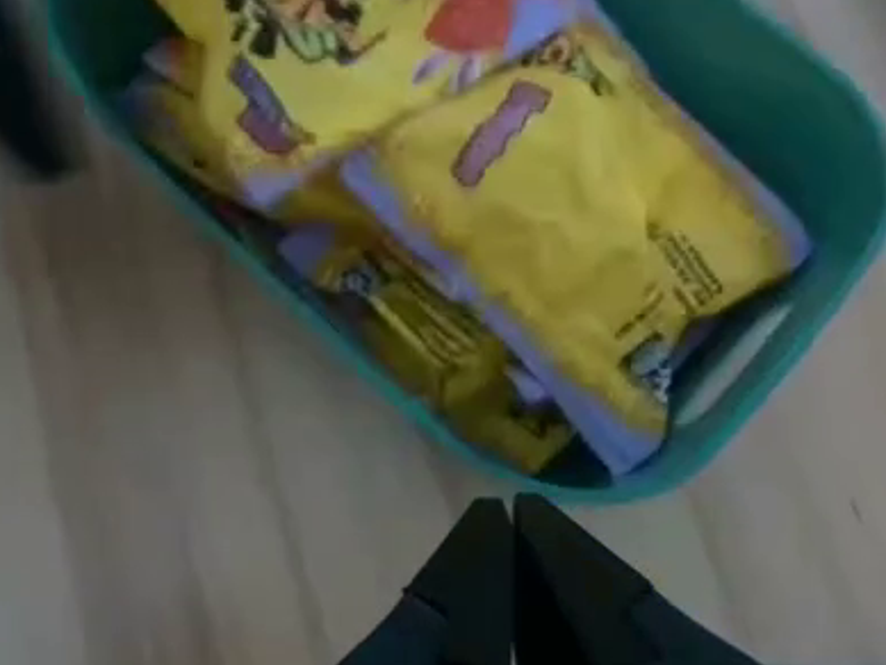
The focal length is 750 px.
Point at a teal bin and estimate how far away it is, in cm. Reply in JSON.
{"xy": [773, 101], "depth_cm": 15.6}
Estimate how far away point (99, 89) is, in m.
0.14
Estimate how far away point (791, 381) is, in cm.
19.1
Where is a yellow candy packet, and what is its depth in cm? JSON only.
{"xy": [552, 183], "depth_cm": 13.4}
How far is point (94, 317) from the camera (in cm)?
18.5
